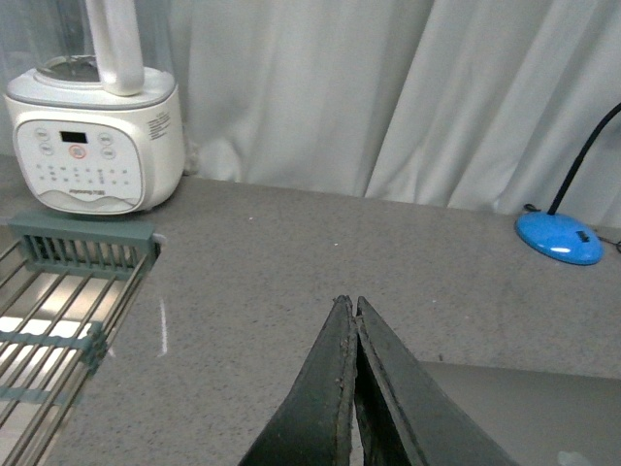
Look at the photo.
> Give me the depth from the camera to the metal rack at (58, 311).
497 millimetres.
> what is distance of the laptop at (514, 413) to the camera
379 millimetres.
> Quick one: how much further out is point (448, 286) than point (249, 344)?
120 millimetres.
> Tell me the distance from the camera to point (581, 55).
575 millimetres.
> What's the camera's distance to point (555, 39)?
552 millimetres.
